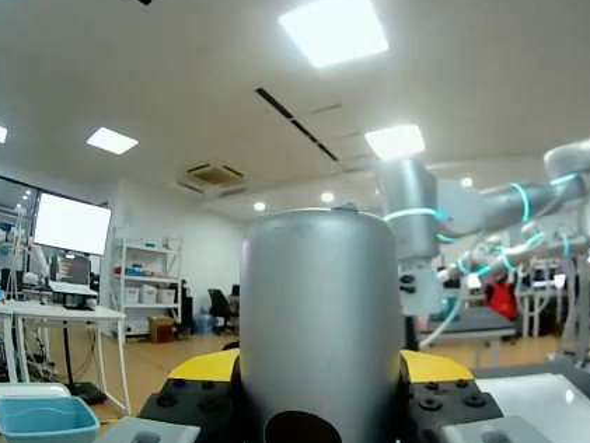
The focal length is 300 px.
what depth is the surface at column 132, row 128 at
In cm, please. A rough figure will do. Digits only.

295

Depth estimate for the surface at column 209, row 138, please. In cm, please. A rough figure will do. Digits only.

330

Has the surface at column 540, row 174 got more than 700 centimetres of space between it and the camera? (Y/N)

N.

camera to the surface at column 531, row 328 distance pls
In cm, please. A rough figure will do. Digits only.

330

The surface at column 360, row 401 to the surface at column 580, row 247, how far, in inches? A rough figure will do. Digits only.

83

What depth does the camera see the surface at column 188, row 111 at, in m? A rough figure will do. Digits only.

2.73

